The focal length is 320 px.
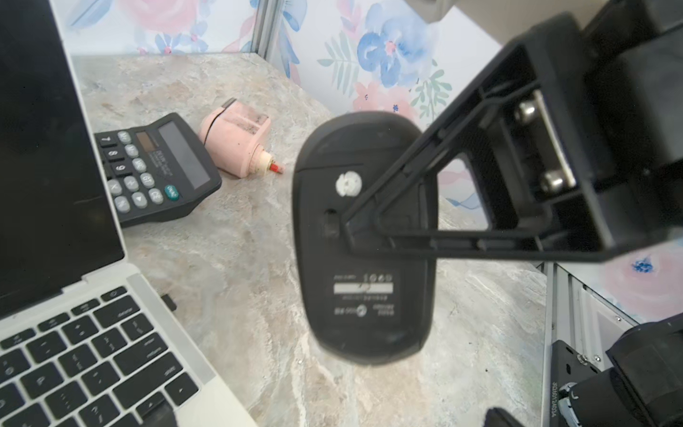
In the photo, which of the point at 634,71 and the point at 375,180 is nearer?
the point at 634,71

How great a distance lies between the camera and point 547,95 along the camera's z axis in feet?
0.327

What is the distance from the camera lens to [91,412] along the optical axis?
185 mm

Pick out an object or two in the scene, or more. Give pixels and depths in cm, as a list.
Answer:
- black mouse (364,296): 12.5 cm
- marble table (227,257): 31.4 cm
- calculator (159,173): 32.0 cm

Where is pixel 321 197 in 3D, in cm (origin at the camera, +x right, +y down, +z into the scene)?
(-0.8, -0.5, 12.6)

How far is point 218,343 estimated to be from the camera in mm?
251

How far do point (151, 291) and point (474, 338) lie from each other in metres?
0.347

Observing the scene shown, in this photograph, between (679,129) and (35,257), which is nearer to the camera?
(679,129)

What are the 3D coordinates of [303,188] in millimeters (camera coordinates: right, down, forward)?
(-15, -9, 127)

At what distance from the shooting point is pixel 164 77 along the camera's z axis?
49.6 cm

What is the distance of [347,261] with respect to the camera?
12.5 cm

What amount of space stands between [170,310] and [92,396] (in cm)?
7.3

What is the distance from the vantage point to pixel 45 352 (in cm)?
19.6

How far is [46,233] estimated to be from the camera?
21.4 centimetres

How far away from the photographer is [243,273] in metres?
0.308

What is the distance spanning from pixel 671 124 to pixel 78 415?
0.294 meters

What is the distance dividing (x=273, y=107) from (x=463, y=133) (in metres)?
0.505

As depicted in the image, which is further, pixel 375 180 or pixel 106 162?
pixel 106 162
